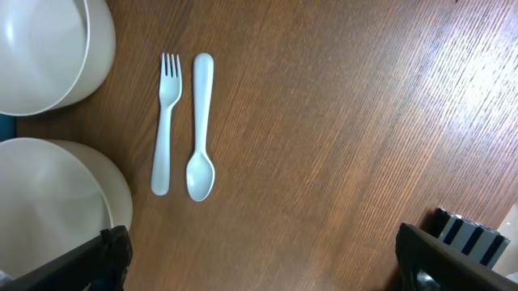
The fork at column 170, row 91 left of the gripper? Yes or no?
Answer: yes
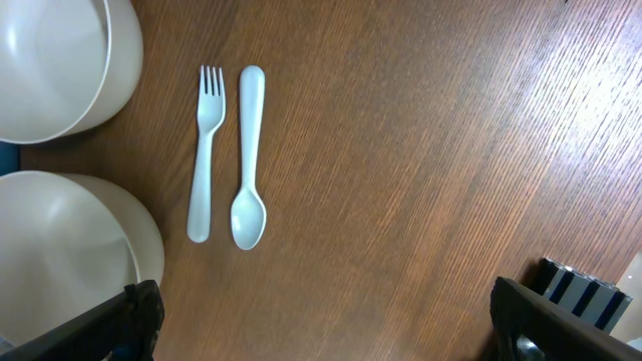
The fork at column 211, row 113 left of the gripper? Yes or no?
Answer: yes
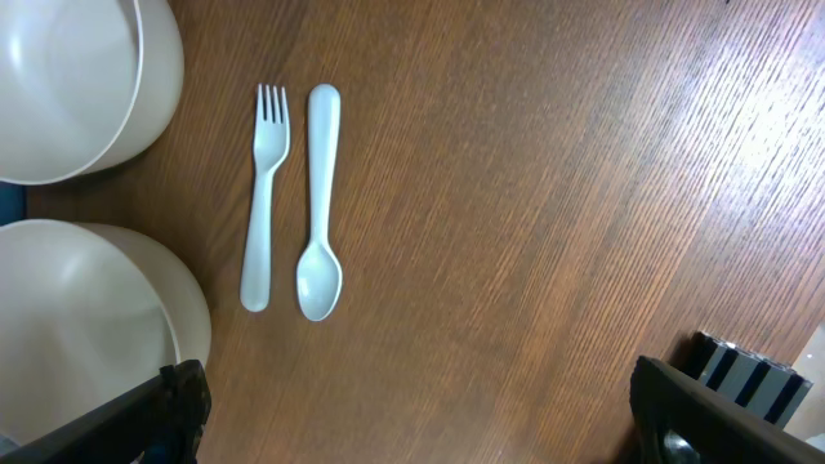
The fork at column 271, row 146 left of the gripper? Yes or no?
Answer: yes
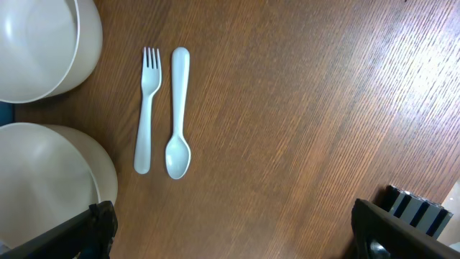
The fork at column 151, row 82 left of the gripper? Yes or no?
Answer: yes
